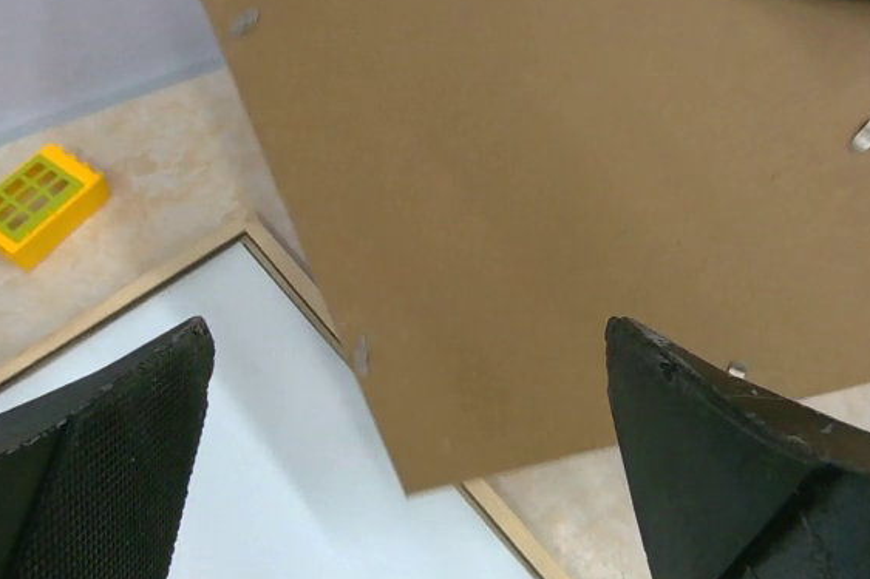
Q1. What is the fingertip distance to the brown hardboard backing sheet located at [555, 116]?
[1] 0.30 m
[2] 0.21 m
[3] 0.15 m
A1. [2] 0.21 m

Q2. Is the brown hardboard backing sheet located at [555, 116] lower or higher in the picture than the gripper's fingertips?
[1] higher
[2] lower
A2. [1] higher

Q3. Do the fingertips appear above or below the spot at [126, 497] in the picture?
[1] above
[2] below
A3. [1] above

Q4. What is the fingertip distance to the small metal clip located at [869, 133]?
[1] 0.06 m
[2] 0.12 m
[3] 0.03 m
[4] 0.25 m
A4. [4] 0.25 m

